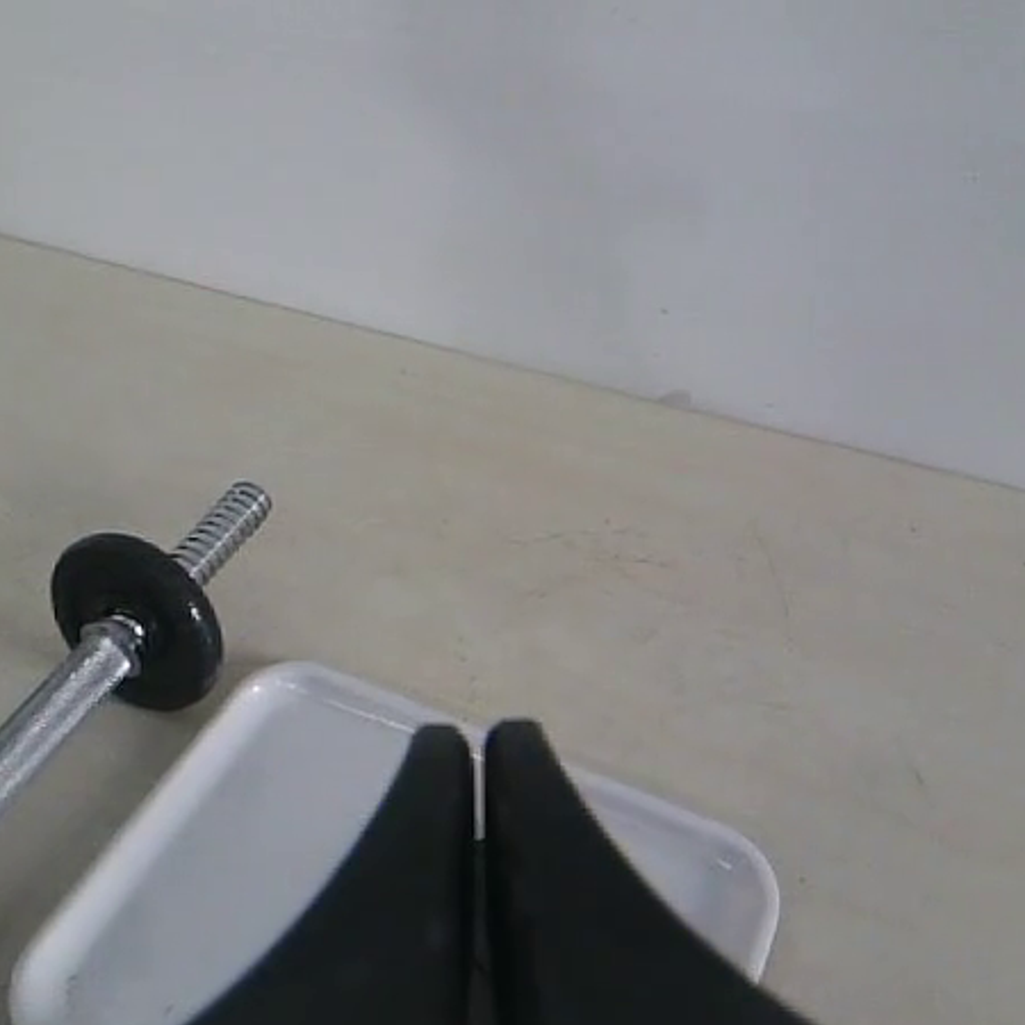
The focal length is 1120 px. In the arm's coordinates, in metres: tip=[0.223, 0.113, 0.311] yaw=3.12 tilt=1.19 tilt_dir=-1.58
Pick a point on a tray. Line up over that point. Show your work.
Tray: pixel (212, 864)
Spot straight below the gripper: below the picture
Error right in the picture ≈ -0.124 m
Error up in the picture ≈ 0.188 m
Picture right, in the arm's axes = (cos(yaw), sin(yaw)) = (cos(3.12), sin(3.12)) = (-1.000, 0.022)
Picture up, in the arm's axes = (-sin(yaw), cos(yaw)) = (-0.022, -1.000)
Move = error right · picture right + error up · picture up = -0.124 · (-1.000, 0.022) + 0.188 · (-0.022, -1.000) = (0.120, -0.191) m
Goal = tip + move = (0.223, 0.113) + (0.120, -0.191) = (0.343, -0.078) m
Distance to move = √(0.120² + (-0.191)²) = 0.226 m
Lined up already (within 0.02 m)? 0.226 ≥ 0.02, so no
